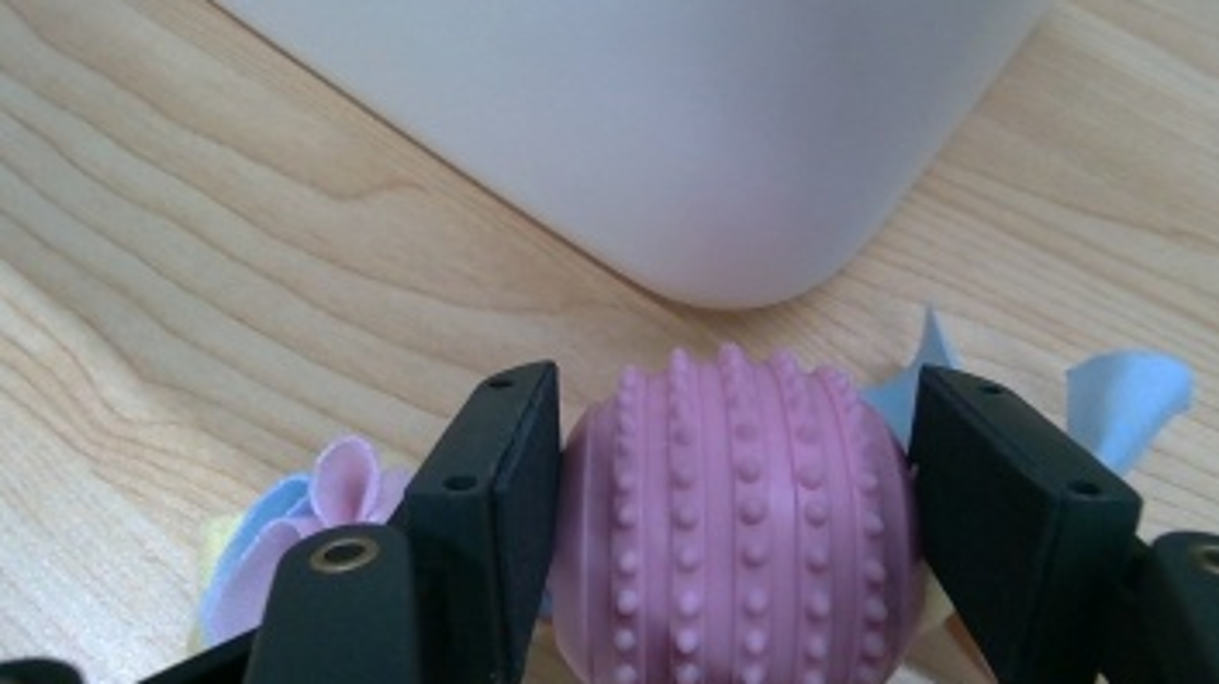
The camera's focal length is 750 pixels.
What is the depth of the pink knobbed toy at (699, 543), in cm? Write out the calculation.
Actual size ~ 4.1 cm
Endpoints: (560, 526), (920, 570)
Size in pixels = sqrt((920 - 560)**2 + (570 - 526)**2) = 363 px
Distance = focal length * actual size / size in pixels = 750 * 4.1 / 363 = 8.5 cm
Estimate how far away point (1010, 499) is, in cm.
7.4
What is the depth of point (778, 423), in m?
0.086
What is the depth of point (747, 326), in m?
0.161
